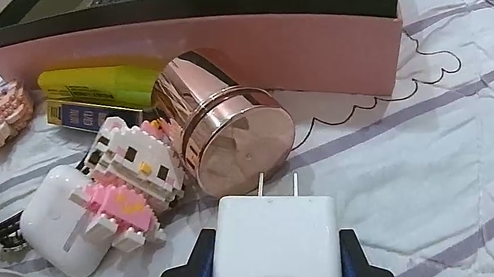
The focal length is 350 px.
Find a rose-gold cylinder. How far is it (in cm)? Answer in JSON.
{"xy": [232, 133], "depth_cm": 12.7}
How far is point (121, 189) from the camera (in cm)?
12.7
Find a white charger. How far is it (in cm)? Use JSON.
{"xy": [276, 272], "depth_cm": 10.0}
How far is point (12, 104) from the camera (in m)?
0.183
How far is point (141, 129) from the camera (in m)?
0.149
